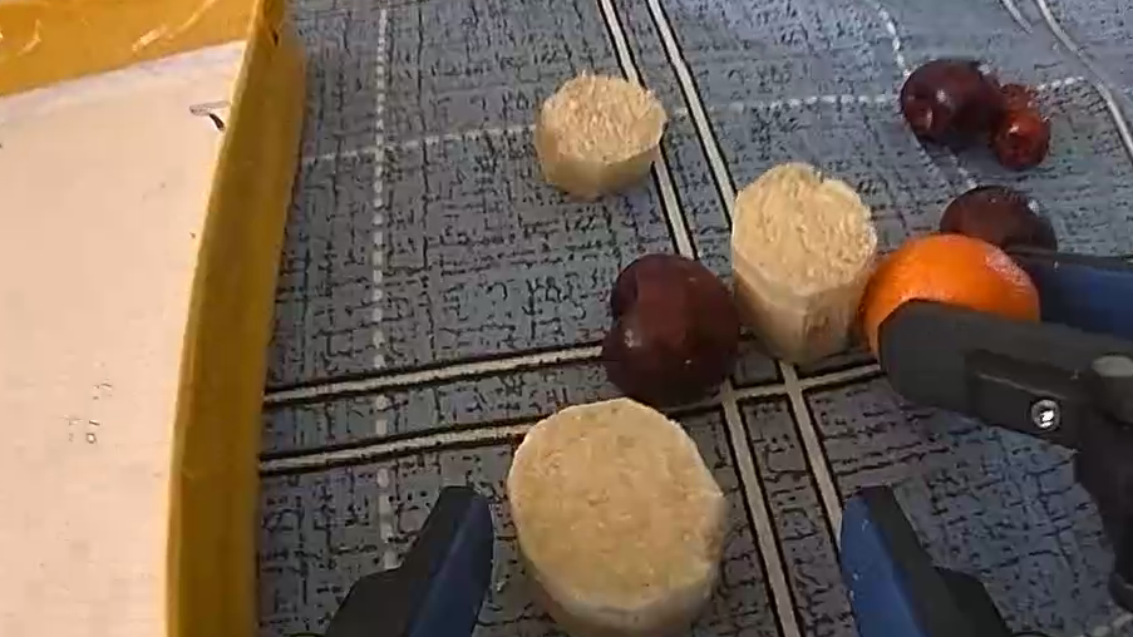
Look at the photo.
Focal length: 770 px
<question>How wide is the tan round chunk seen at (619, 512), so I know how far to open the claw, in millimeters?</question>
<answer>About 32 mm</answer>
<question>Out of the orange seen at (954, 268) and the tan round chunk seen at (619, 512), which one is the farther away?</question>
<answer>The orange</answer>
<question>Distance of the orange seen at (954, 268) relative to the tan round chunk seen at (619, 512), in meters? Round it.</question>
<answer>About 0.08 m</answer>
